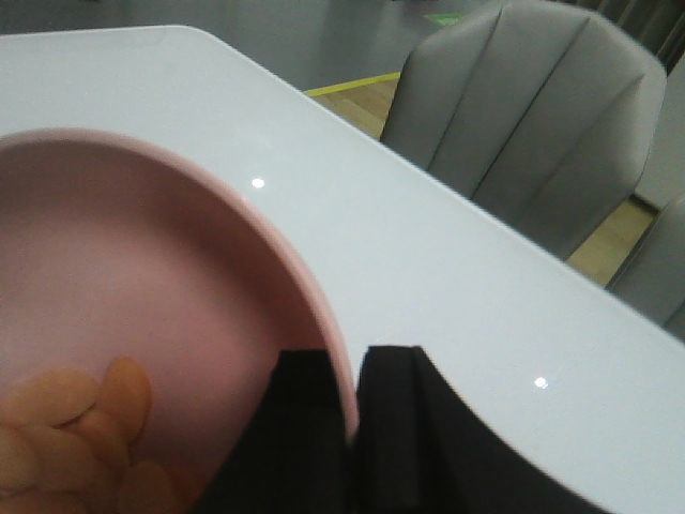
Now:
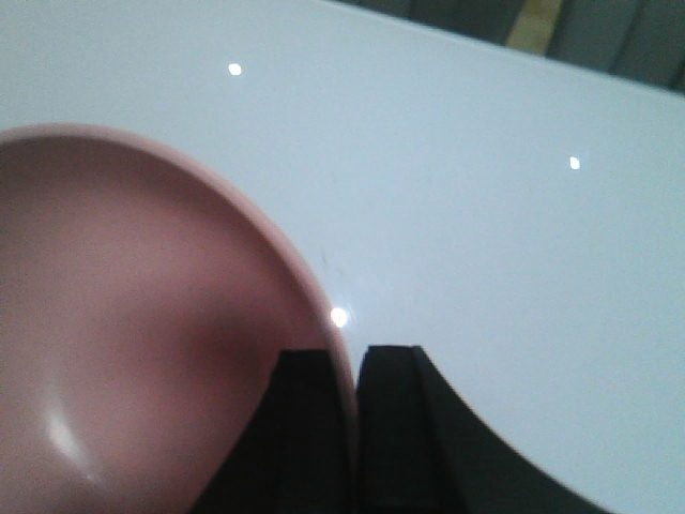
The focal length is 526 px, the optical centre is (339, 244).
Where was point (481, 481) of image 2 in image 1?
on the gripper
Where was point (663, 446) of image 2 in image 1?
out of view
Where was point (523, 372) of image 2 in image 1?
out of view
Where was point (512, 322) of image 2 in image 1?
out of view
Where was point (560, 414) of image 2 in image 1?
out of view
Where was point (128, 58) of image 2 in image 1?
[224, 180]
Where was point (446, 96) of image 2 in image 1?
[556, 338]
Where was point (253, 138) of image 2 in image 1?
[343, 320]
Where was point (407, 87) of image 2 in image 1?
[513, 311]
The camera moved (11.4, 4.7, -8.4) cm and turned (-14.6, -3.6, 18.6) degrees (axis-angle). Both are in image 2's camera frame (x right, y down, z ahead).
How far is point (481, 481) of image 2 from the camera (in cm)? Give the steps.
In image 1: it moves with the camera, so can't triangulate
Estimated depth: about 7.1 cm
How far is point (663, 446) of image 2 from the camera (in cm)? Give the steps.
In image 1: out of view, so can't triangulate
Estimated depth: about 33.2 cm
